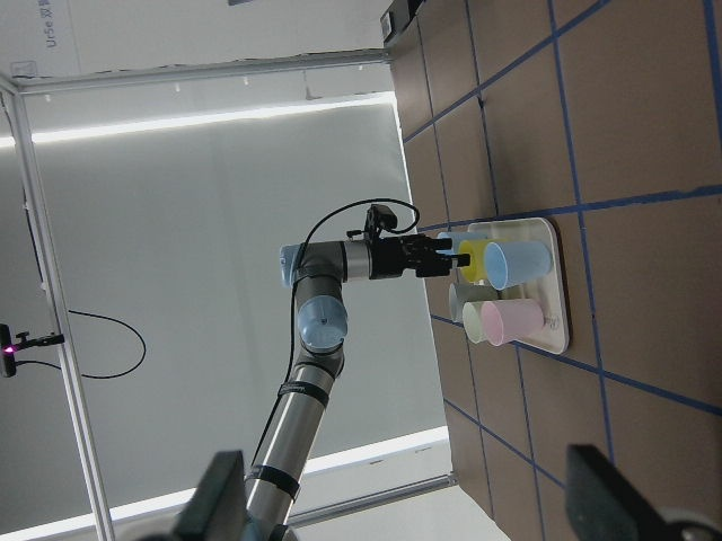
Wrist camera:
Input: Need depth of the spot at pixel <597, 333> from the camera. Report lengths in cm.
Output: Approx. 74.9 centimeters
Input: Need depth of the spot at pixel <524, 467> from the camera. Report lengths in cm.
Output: Approx. 104.7 centimeters
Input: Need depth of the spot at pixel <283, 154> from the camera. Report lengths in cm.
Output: Approx. 170.4 centimeters
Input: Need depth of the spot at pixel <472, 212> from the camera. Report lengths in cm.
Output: Approx. 107.8 centimeters
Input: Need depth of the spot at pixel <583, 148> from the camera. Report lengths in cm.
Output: Approx. 70.5 centimeters
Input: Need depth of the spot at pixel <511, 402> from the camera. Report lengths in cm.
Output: Approx. 105.4 centimeters
